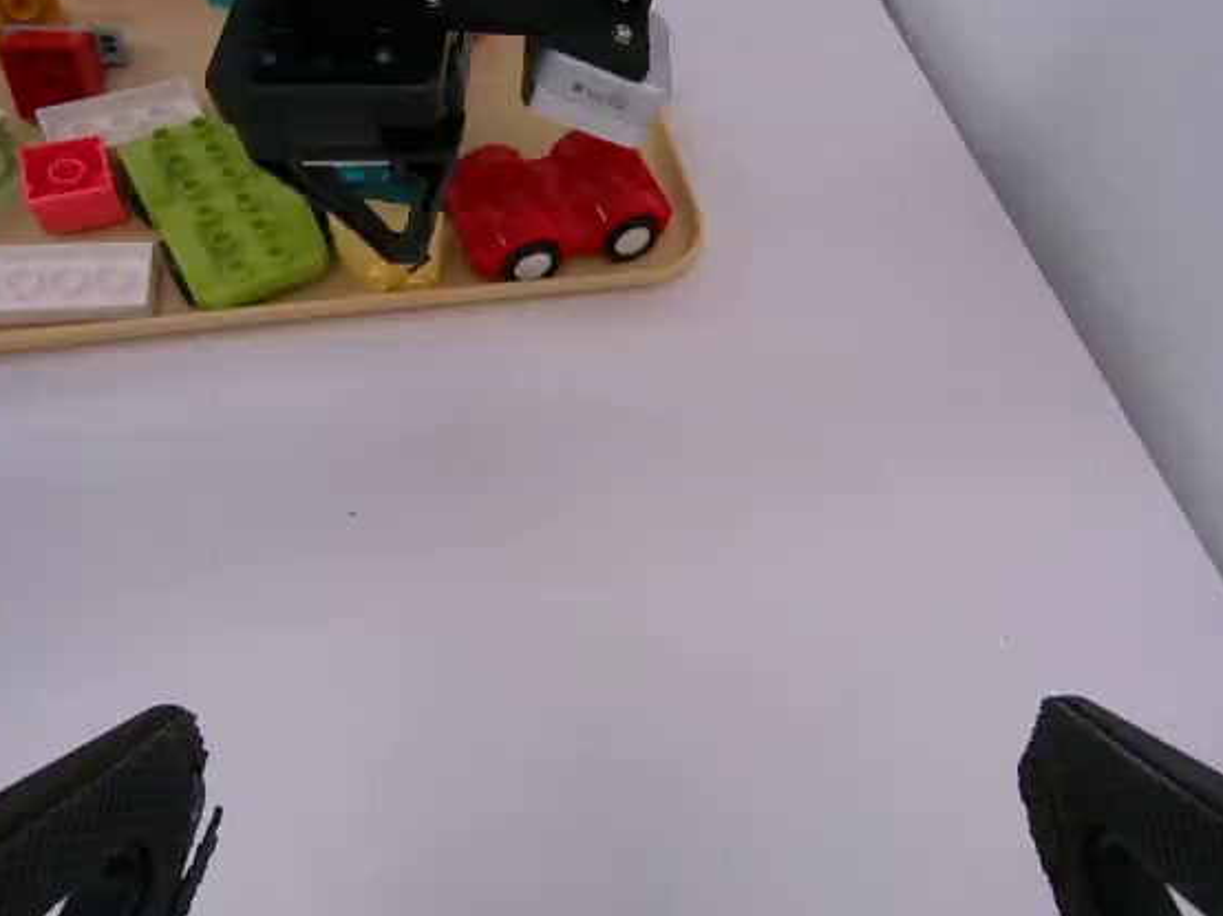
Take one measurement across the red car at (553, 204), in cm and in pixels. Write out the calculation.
Actual span ≈ 9.2 cm
Edge pixels: (453, 224), (656, 184)
Span in the image = √((656 − 453)² + (224 − 184)²) = 207 px
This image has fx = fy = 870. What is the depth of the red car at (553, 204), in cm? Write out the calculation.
Distance from the camera = focal length × actual span ÷ span in the image = 870 × 9.2 ÷ 207 = 38.7 cm
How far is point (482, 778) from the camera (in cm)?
28.5
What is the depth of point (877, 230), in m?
0.438
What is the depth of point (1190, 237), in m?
0.388
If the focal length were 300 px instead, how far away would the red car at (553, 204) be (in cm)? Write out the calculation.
Distance from the camera = focal length × actual span ÷ span in the image = 300 × 9.2 ÷ 207 = 13.3 cm
